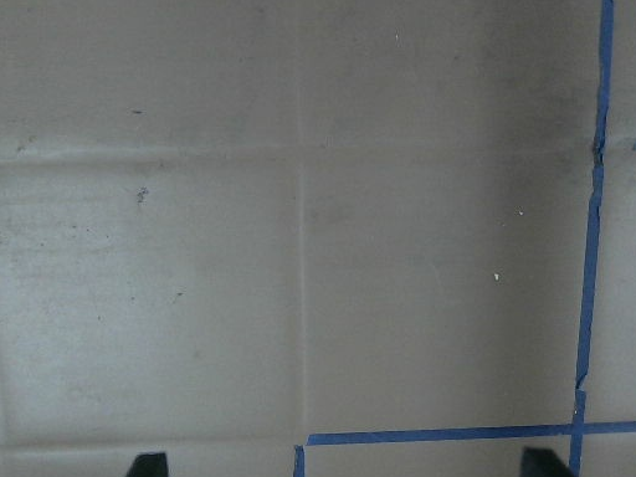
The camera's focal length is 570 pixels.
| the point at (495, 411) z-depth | 49 cm. |
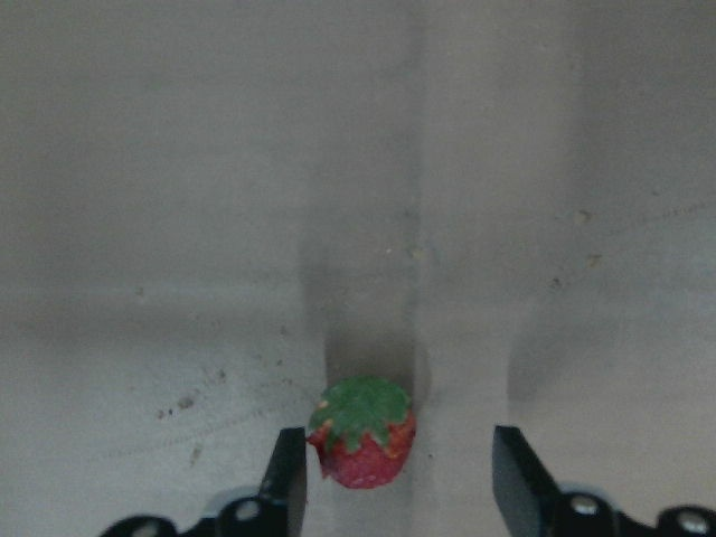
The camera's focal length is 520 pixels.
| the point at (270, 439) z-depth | 17 cm. |
